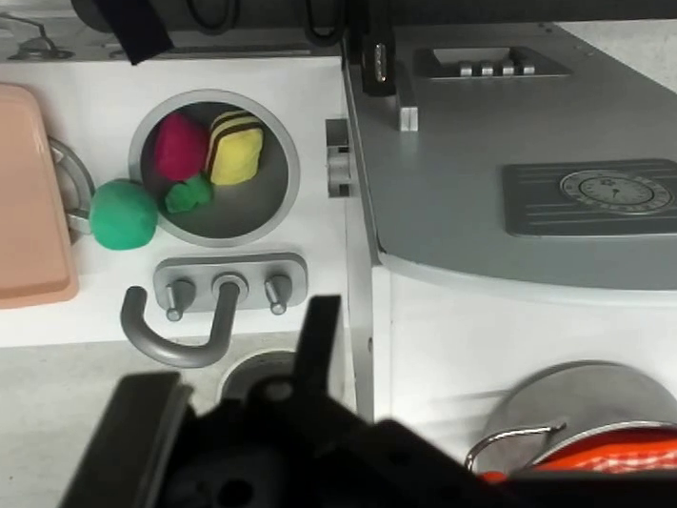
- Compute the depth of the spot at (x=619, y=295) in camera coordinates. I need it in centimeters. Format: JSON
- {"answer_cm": 27.0}
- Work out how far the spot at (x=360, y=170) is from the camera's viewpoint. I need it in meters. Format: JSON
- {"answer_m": 0.419}
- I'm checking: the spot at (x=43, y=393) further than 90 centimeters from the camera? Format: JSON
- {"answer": true}
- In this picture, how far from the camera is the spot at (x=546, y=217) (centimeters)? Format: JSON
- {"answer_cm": 32.9}
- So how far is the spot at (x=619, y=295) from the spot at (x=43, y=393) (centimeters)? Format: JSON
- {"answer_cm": 134.2}
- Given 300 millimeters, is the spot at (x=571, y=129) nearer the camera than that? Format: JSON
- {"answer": false}
